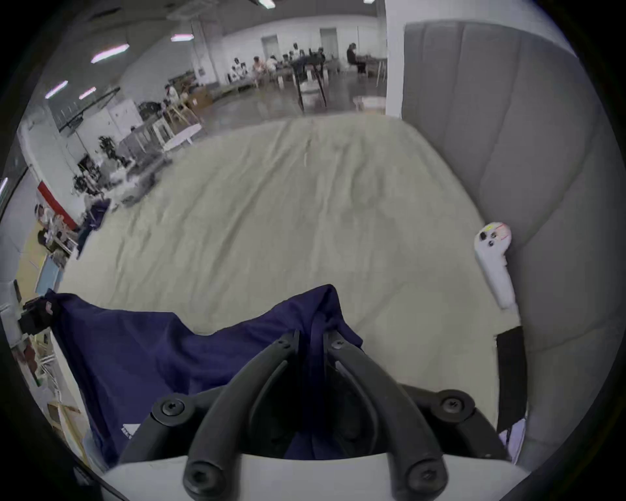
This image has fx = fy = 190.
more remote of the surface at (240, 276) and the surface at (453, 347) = surface at (240, 276)
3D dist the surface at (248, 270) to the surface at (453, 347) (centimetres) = 30.7
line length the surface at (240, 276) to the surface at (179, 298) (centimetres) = 12.2
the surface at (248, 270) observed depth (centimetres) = 26.5
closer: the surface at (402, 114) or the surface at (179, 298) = surface at (179, 298)
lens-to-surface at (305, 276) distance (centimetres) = 25.1
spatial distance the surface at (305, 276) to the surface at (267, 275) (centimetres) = 5.5
